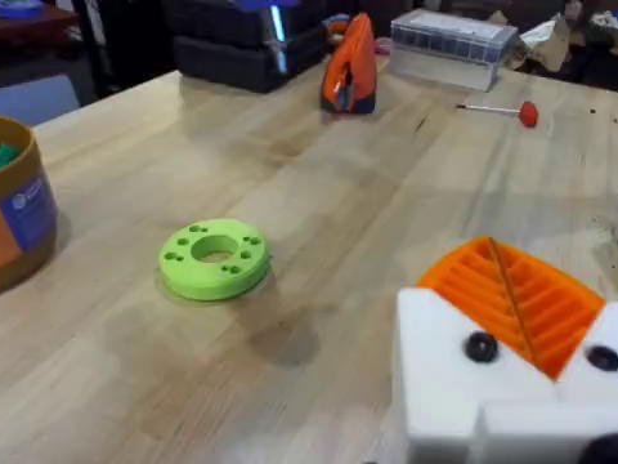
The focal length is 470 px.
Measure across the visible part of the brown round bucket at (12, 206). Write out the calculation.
Actual size ~ 13.6 cm
Edge pixels: (12, 120), (12, 284)
Size in pixels = 284 - 120 = 164 px
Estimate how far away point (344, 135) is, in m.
0.630
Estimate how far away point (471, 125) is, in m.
0.691
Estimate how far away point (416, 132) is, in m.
0.659
